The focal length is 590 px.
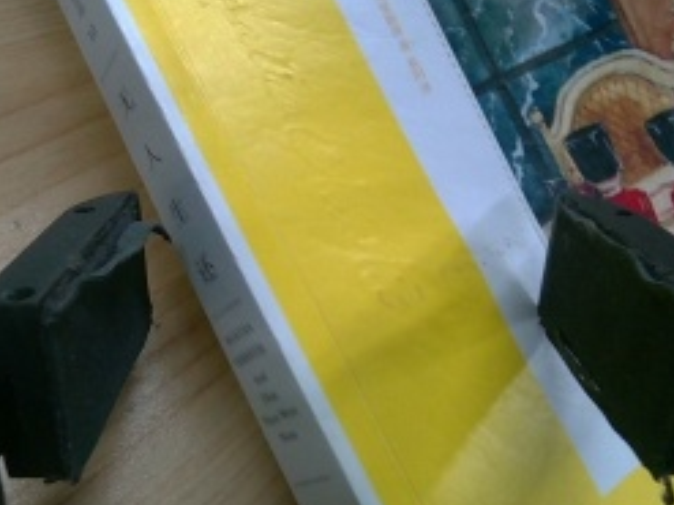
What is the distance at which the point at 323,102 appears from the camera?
106 mm

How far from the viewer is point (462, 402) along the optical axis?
99mm

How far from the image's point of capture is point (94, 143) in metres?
0.13

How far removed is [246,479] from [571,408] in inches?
2.33

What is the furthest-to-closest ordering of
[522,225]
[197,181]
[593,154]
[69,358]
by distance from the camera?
[593,154], [522,225], [197,181], [69,358]

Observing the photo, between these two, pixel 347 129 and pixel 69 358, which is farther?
pixel 347 129

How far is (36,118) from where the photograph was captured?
0.13 metres

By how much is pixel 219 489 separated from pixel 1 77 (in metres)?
0.10

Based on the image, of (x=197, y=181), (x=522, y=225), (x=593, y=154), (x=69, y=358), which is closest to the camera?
(x=69, y=358)

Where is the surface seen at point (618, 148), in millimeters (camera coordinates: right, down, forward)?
(63, -23, 136)

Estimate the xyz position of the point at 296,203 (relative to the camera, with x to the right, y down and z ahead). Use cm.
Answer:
(-0.7, -0.8, 9.7)

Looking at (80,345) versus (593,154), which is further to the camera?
(593,154)

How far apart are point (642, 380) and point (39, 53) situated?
14.2cm

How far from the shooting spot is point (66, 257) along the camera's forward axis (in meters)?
0.07

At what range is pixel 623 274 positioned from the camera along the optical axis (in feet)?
0.27

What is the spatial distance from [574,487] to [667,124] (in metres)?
0.08

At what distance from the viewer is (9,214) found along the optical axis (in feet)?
0.38

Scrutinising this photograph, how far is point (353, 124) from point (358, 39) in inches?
0.81

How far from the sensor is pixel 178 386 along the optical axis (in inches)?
4.41

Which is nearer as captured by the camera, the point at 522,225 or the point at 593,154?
the point at 522,225

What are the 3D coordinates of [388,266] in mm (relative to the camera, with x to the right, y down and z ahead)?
(8, 2, 99)

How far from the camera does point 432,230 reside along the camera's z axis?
0.340 ft

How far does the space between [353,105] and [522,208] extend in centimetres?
3.8
